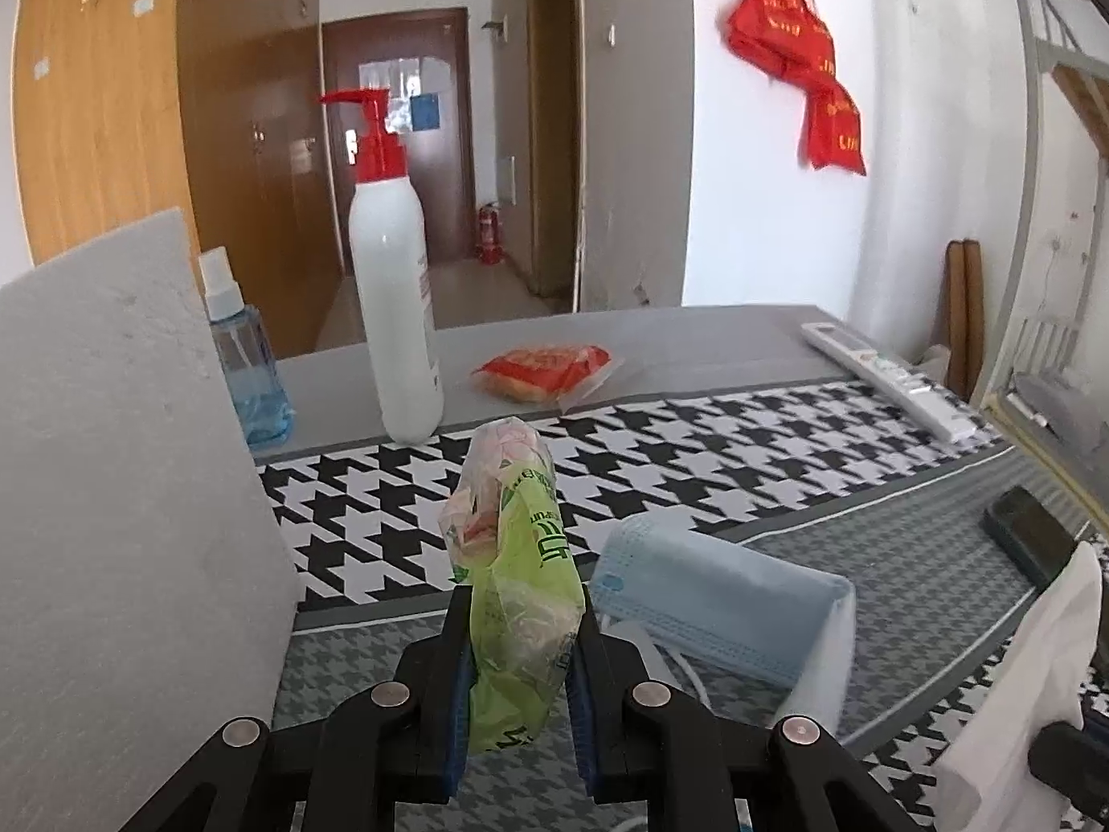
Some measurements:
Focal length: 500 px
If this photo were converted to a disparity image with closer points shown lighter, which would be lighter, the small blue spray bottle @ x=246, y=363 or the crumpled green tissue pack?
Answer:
the crumpled green tissue pack
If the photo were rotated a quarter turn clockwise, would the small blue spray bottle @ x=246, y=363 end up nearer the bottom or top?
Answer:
top
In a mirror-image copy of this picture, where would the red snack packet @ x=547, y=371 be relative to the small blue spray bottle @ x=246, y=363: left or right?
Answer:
left
